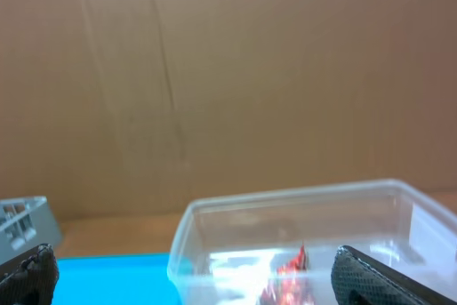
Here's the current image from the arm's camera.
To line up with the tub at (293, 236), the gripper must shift right.
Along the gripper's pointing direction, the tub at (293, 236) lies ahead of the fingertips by thirty centimetres.
